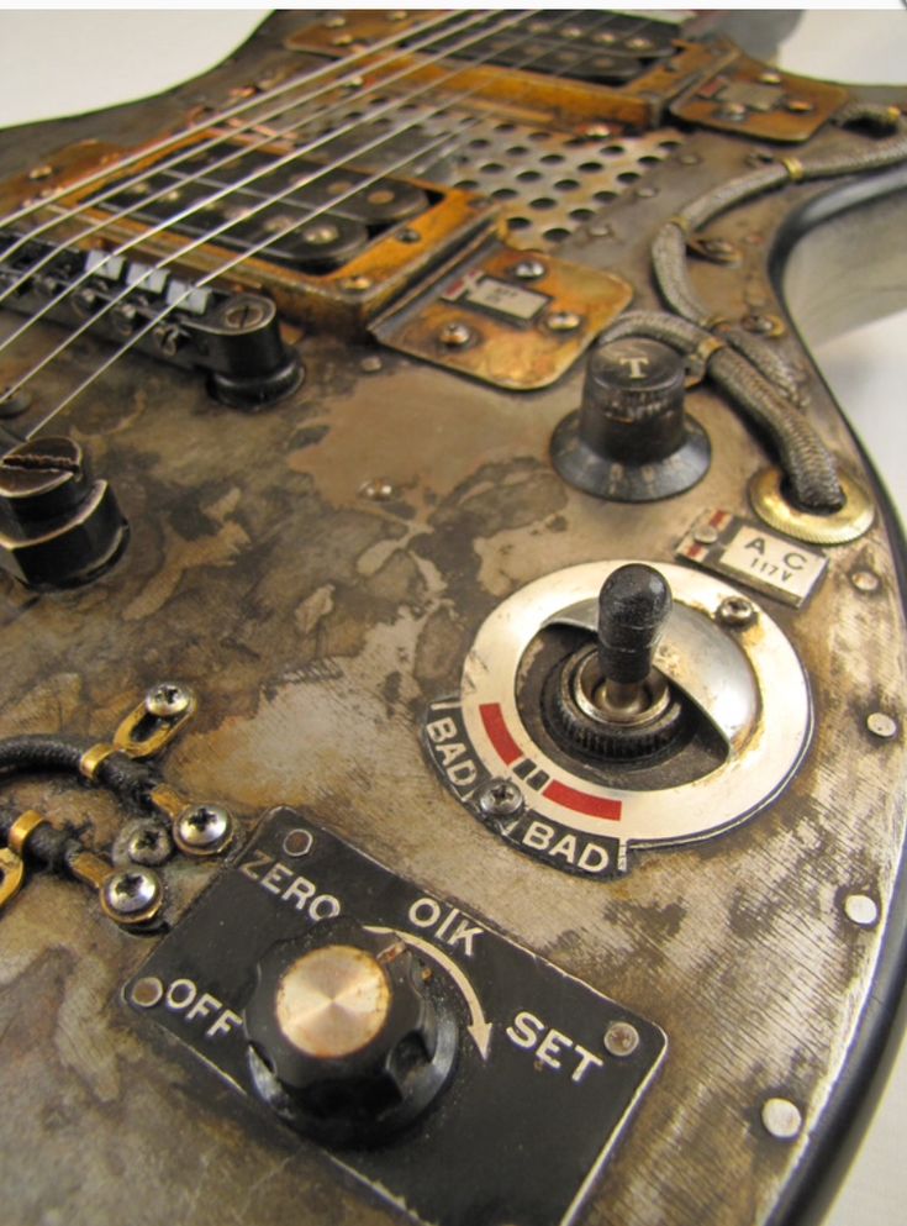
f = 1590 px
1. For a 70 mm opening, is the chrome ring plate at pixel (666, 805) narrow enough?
Yes
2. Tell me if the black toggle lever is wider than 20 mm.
No
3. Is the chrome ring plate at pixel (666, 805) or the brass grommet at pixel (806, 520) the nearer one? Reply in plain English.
The chrome ring plate is closest.
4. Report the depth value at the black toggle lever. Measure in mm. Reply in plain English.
217 mm from the camera.
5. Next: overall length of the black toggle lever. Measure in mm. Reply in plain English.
Roughly 20 mm at its longest.
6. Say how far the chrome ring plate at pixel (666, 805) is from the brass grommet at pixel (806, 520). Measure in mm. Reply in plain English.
Close to 61 mm.
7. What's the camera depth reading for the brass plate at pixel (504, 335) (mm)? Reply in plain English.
Looks like 294 mm.
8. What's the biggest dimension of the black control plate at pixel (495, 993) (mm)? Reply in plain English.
62 mm, roughly.
